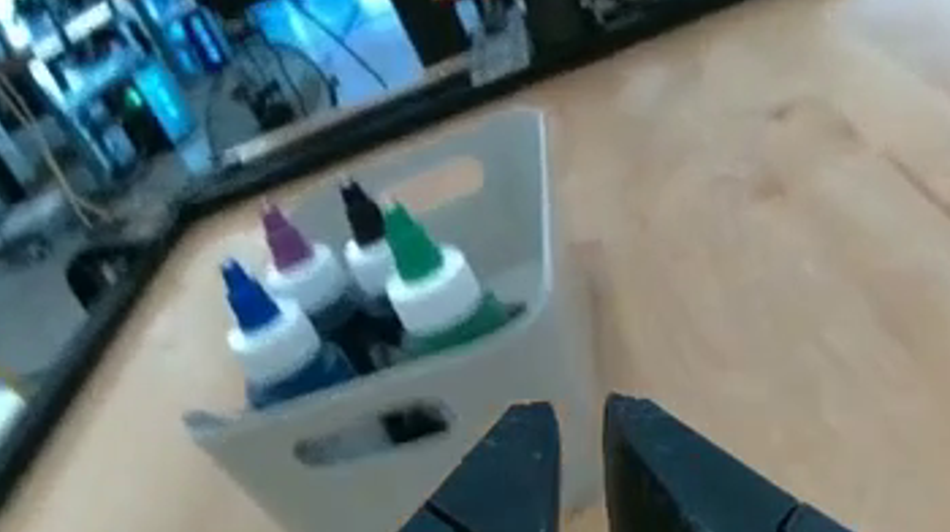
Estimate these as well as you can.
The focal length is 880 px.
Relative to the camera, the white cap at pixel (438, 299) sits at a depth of 26.6 cm.
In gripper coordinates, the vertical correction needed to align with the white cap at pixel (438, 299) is 4.5 cm down.
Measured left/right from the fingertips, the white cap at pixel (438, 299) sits 2.6 cm left.
